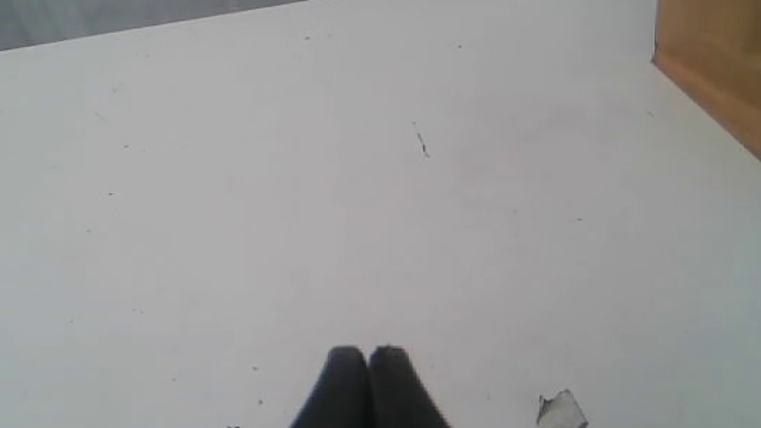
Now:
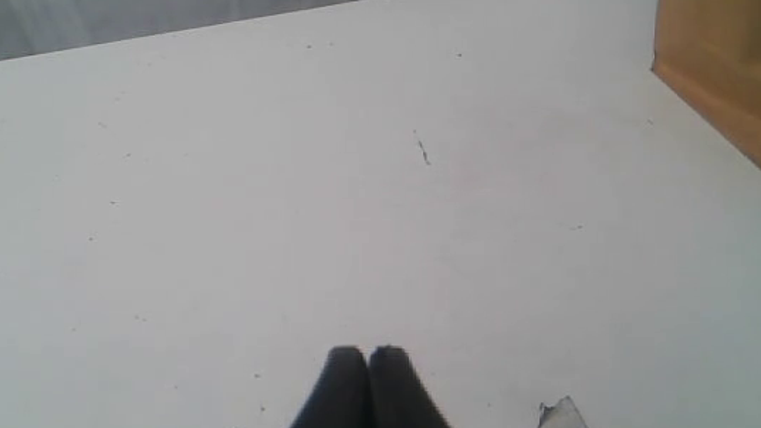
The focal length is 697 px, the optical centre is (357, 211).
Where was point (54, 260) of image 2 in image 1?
[51, 253]
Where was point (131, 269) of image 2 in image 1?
[128, 261]
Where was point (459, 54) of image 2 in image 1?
[459, 46]
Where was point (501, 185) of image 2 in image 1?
[501, 178]
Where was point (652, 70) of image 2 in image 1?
[653, 62]
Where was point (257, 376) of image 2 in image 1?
[255, 369]
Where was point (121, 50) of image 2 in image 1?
[119, 41]
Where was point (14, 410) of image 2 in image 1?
[11, 402]
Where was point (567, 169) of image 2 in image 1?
[567, 162]
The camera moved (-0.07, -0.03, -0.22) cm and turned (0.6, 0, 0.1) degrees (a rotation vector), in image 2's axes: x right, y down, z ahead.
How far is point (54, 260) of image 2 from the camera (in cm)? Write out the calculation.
Match in image 1: (51, 253)
Lens distortion: small
With the camera's turn undone = (51, 253) rotated by (-0.6, 0, -0.1) degrees = (51, 261)
Shift in x = 51 - 54 = -3 px, too small to triangulate
Depth ~ 41.4 cm
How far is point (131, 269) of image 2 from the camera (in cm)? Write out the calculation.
Match in image 1: (128, 261)
Lens distortion: small
With the camera's turn undone = (128, 261) rotated by (-0.6, 0, -0.1) degrees = (128, 269)
Shift in x = 128 - 131 = -3 px, too small to triangulate
Depth ~ 40.0 cm
